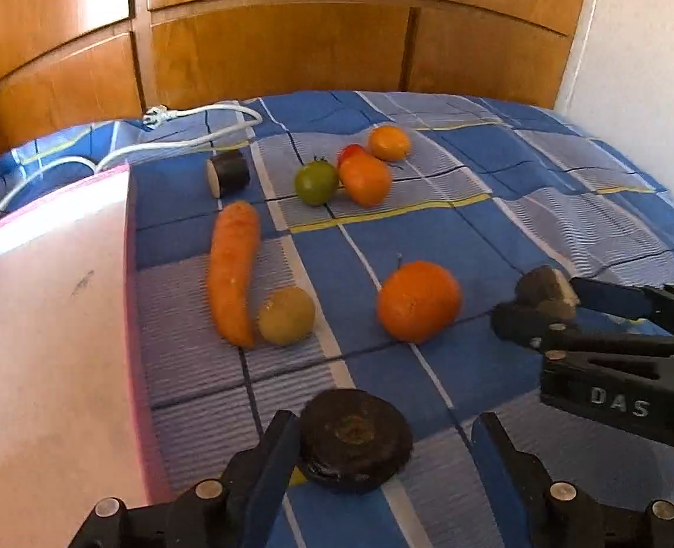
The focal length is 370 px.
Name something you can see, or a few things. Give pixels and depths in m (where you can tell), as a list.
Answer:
- pink-rimmed tray (21,384)
- carrot (232,272): 0.184 m
- white power cord (182,144)
- small green-yellow fruit (286,315): 0.164 m
- green tomato (317,182): 0.253 m

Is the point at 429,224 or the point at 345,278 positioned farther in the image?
the point at 429,224

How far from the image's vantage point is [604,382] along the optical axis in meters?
0.088

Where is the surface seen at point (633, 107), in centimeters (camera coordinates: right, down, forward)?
(51.9, -33.4, 45.1)

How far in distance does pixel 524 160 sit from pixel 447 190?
0.410 ft

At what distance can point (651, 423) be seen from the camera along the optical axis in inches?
2.83

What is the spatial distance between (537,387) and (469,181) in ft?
0.658

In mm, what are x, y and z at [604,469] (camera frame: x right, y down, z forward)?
(120, 86, 114)

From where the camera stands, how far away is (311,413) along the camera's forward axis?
0.406 ft

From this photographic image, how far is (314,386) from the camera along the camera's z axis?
0.502 feet

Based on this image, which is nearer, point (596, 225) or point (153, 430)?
point (153, 430)

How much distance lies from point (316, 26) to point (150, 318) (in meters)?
0.447

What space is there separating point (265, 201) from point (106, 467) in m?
0.210

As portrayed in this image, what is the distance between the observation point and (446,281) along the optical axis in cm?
16.2

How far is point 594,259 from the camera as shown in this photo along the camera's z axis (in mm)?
220

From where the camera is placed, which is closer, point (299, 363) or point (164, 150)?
point (299, 363)

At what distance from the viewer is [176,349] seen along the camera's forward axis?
16.8 cm

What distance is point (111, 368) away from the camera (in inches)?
6.11
